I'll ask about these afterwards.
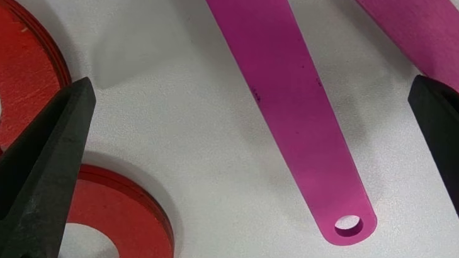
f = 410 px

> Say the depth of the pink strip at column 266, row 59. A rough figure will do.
11cm
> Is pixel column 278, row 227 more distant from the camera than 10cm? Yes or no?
yes
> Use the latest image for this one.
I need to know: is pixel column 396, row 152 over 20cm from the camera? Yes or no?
no
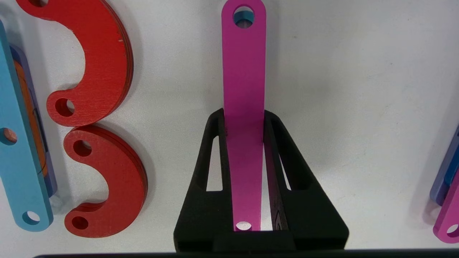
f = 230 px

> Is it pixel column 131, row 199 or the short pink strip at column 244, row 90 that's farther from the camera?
pixel column 131, row 199
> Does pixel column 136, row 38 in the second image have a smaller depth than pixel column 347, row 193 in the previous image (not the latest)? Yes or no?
yes
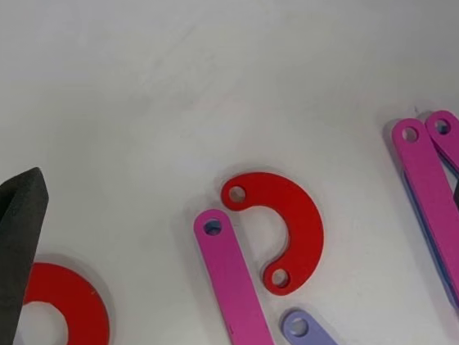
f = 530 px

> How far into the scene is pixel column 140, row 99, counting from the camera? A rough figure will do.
30cm
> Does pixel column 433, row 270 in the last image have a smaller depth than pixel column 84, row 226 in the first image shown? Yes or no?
no
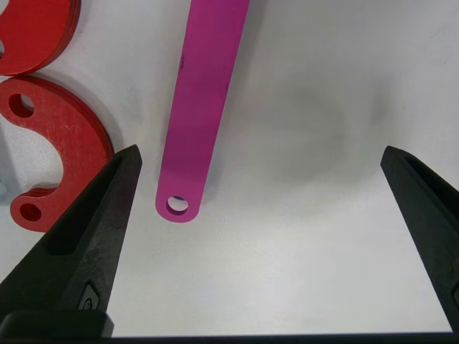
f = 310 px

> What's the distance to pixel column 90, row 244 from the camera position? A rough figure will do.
8cm
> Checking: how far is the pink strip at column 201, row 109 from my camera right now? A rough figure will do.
12cm
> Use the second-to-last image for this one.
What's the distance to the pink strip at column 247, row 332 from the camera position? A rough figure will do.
27cm
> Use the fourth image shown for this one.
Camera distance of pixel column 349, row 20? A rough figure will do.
12cm
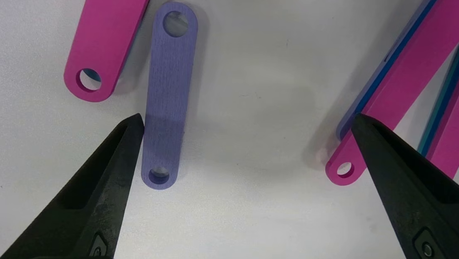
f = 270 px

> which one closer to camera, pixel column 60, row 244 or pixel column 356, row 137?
pixel column 60, row 244
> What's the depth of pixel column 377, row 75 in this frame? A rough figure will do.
13cm
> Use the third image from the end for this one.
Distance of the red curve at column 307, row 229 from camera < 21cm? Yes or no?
no
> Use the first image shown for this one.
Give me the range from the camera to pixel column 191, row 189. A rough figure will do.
15cm
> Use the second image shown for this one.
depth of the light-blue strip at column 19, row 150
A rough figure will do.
12cm
